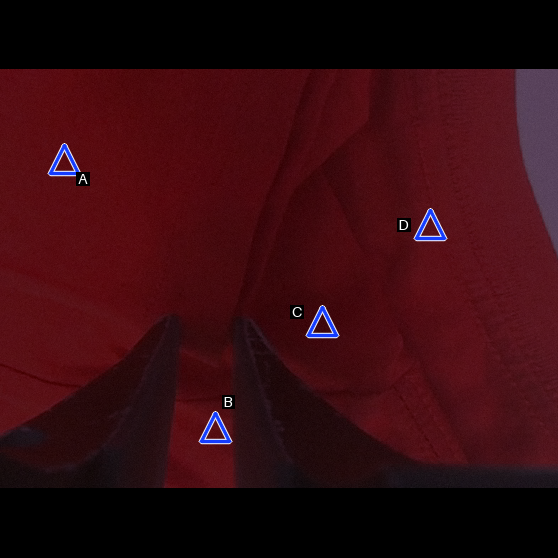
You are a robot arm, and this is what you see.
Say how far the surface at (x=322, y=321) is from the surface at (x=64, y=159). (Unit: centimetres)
~8.6 cm
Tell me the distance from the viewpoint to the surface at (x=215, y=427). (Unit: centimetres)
~17.1 cm
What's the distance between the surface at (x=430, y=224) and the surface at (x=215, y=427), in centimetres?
~9.0 cm
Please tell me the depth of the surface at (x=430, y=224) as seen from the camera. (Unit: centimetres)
~14.6 cm
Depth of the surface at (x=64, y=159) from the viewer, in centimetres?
~14.4 cm
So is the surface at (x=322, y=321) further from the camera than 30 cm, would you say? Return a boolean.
false
